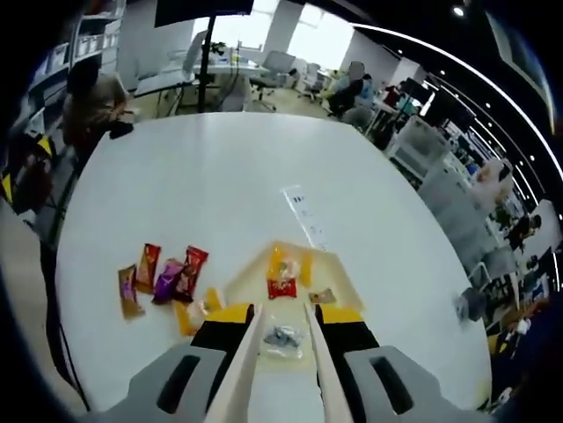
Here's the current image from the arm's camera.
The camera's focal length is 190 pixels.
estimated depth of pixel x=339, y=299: 28.8cm
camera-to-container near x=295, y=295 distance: 27.2cm
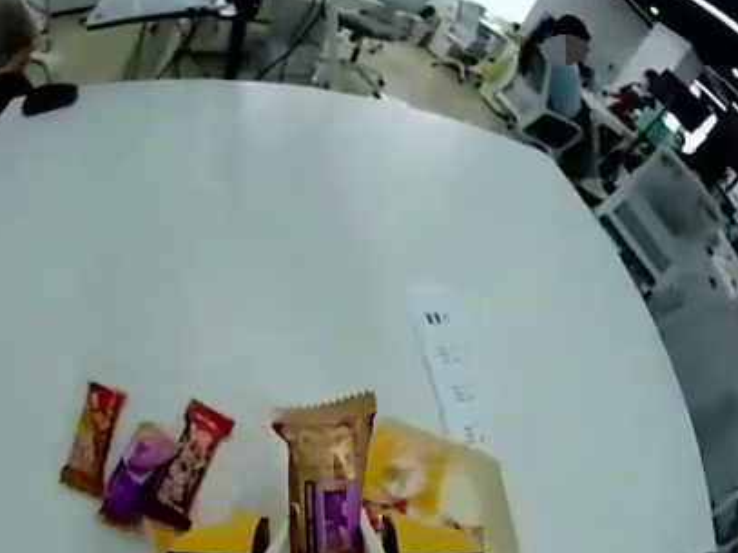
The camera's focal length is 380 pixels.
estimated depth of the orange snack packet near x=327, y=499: 11.0cm
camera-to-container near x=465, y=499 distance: 27.6cm
